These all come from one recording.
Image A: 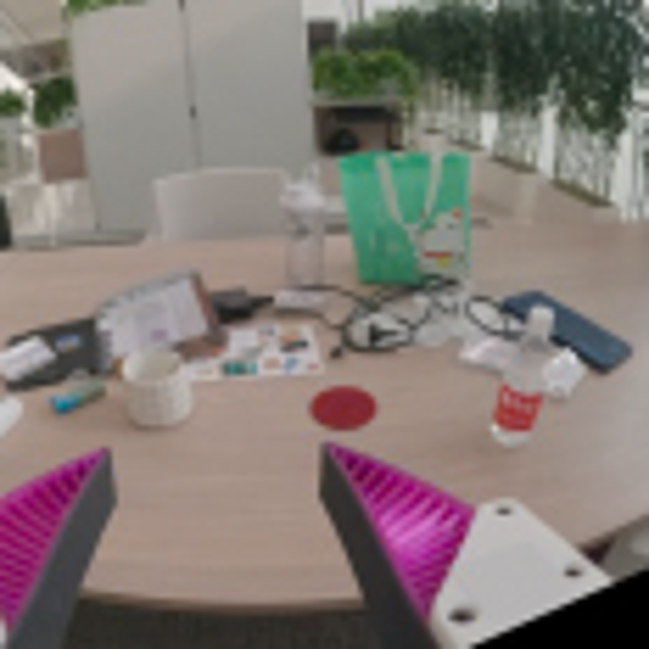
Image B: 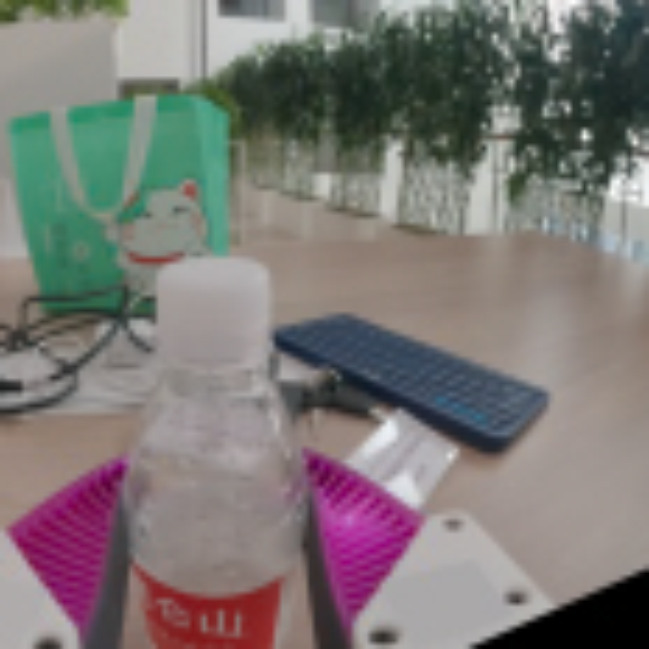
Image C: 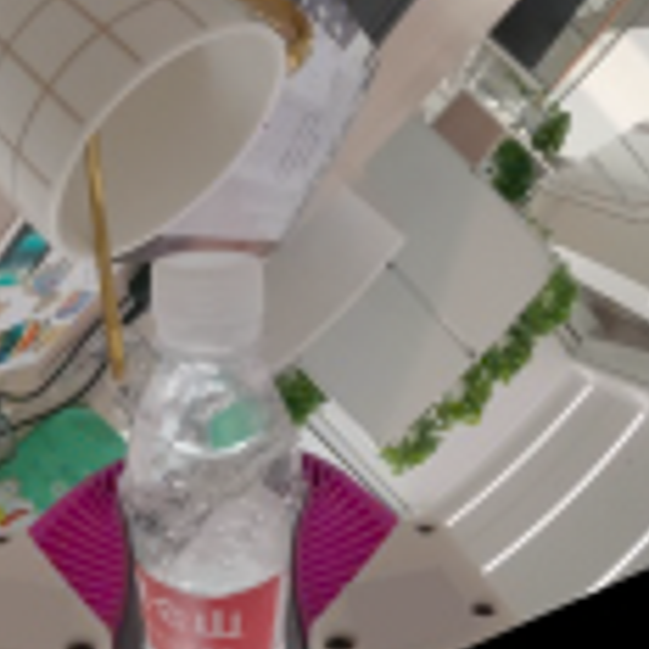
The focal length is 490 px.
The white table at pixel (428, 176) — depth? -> 2.65m
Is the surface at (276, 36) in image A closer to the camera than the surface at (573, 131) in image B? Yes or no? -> No
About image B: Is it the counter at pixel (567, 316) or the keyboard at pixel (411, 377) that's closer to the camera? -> The keyboard
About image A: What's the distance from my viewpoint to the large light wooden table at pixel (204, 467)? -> 0.54m
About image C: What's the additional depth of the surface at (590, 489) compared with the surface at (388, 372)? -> 2.52m
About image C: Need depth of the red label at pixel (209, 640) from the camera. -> 0.12m
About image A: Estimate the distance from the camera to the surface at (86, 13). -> 2.32m
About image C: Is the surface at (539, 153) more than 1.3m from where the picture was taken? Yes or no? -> Yes
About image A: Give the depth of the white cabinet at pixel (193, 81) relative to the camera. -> 2.67m
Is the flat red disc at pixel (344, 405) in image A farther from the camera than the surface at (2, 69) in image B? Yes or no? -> No
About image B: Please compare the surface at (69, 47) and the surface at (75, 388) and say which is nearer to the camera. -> The surface at (75, 388)
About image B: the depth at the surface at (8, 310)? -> 0.53m
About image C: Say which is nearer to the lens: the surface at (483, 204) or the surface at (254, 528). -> The surface at (254, 528)
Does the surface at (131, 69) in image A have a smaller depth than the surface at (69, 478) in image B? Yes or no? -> No
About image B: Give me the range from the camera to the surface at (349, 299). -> 0.67m
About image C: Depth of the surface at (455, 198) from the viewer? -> 2.65m
